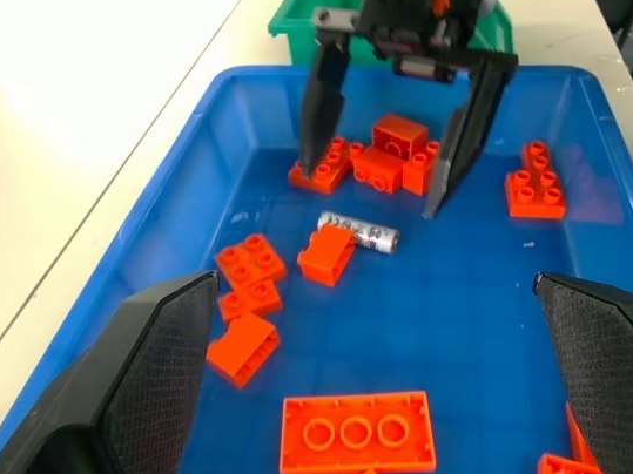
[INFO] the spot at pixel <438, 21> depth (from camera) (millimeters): 205
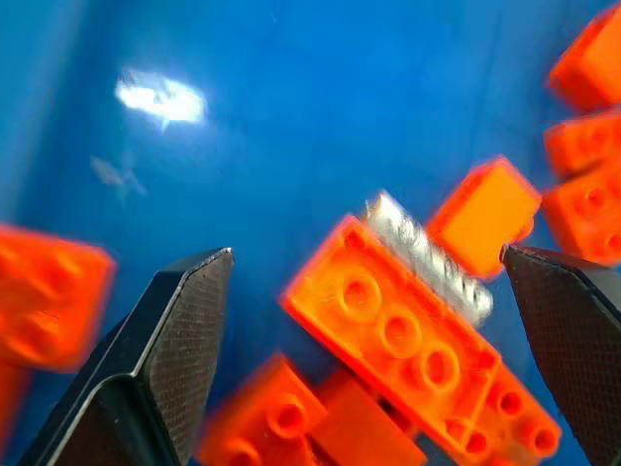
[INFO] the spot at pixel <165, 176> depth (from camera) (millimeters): 112
